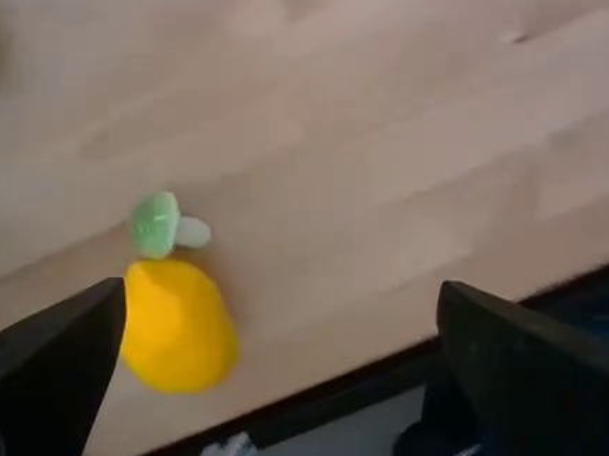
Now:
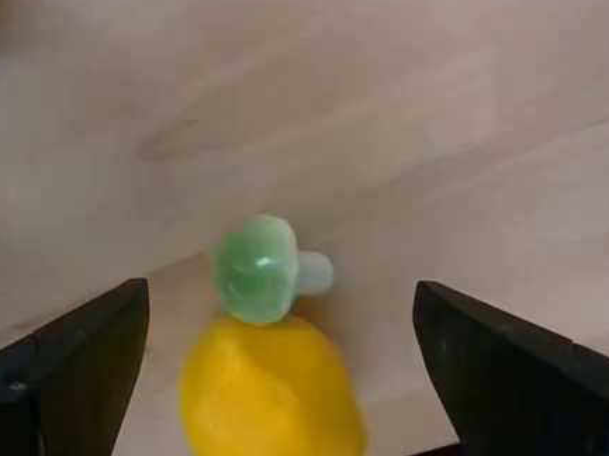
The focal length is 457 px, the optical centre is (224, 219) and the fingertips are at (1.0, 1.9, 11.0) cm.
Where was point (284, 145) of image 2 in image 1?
[175, 145]
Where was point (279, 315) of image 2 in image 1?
[169, 249]
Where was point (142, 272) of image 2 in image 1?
[82, 235]
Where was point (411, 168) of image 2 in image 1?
[256, 160]
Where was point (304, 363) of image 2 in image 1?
[187, 286]
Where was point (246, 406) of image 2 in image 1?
[151, 306]
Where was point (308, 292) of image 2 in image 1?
[190, 244]
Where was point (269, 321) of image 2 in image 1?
[161, 256]
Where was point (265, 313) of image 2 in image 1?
[160, 247]
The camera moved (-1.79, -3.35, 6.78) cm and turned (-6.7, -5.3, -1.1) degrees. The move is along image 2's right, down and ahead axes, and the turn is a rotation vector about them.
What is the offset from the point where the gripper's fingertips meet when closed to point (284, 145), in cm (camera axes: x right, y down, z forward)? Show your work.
Same point in image 1: (175, 145)
Lens distortion: small
With the camera's turn undone = (175, 145) rotated by (6.7, 5.3, 1.1) degrees = (219, 89)
Parallax in x = 219 - 284 = -65 px
Pixels from centre = 219 - 224 = -5 px
Depth = (focal length × move right - pixels from centre × move ahead) / parallax = (457 × (-1.79) - (-5) × 6.78) / (-65) = (-818.03 - (-33.9)) / (-65) = -784.13 / (-65) = 12.1 cm
Right of the camera = (x - centre x) × depth / focal length = (284 - 224) × 12.1 / 457 = 1.6 cm
Down from the camera = (y - centre y) × depth / focal length = (145 - 219) × 12.1 / 457 = -2.0 cm
Offset = (right, down, depth) - fingertips = (1.6, -2.0, 12.1) - (1.0, 1.9, 11.0) = (0.6, -3.9, 1.1) cm
Would closing now pinch that exact spot? no
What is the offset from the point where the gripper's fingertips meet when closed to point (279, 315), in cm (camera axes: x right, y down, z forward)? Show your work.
Same point in image 1: (169, 249)
Lens distortion: small
With the camera's turn undone = (169, 249) rotated by (6.7, 5.3, 1.1) degrees = (212, 195)
Parallax in y = 195 - 315 = -120 px
Pixels from centre = 195 - 219 = -24 px
Depth = (focal length × move down - pixels from centre × move ahead) / parallax = (457 × (-3.35) - (-24) × 6.78) / (-120) = (-1530.95 - (-162.72)) / (-120) = -1368.23 / (-120) = 11.4 cm
Right of the camera = (x - centre x) × depth / focal length = (279 - 224) × 11.4 / 457 = 1.4 cm
Down from the camera = (y - centre y) × depth / focal length = (315 - 219) × 11.4 / 457 = 2.4 cm
Offset = (right, down, depth) - fingertips = (1.4, 2.4, 11.4) - (1.0, 1.9, 11.0) = (0.4, 0.5, 0.4) cm
Would closing now pinch that exact spot? yes
